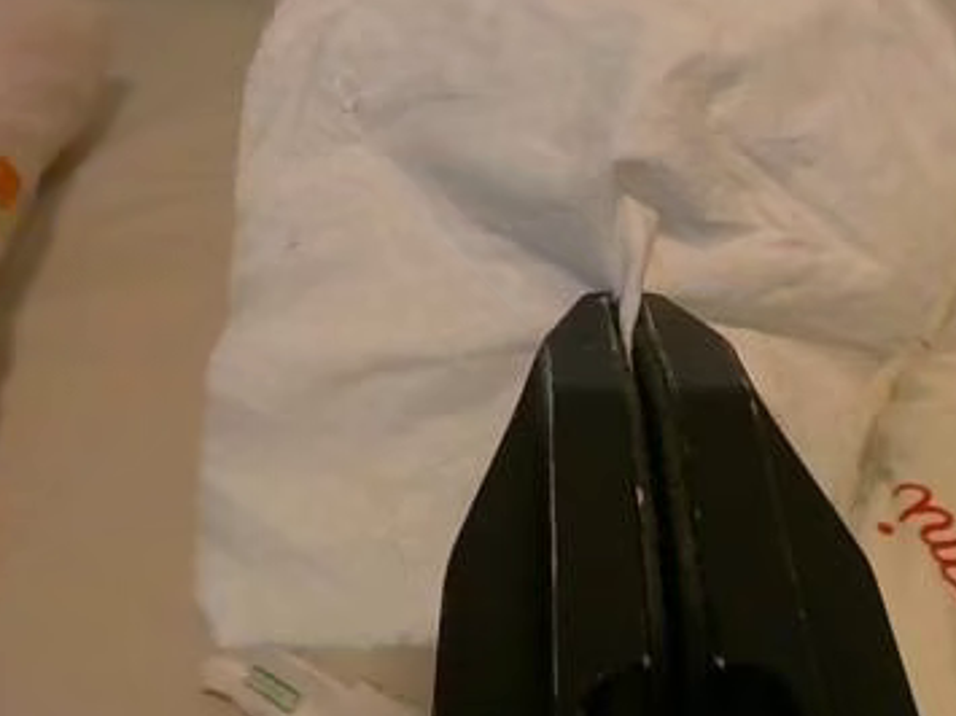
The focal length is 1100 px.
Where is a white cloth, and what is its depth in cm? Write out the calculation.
Pixel: (548, 92)
Edge pixels: (235, 263), (949, 263)
Apparent size = 949 − 235 = 714 px
Actual size ≈ 9.3 cm
Distance = focal length × actual size ÷ apparent size = 1100 × 9.3 ÷ 714 = 14.3 cm
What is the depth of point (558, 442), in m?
0.083
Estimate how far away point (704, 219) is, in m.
0.130
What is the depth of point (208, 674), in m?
0.469
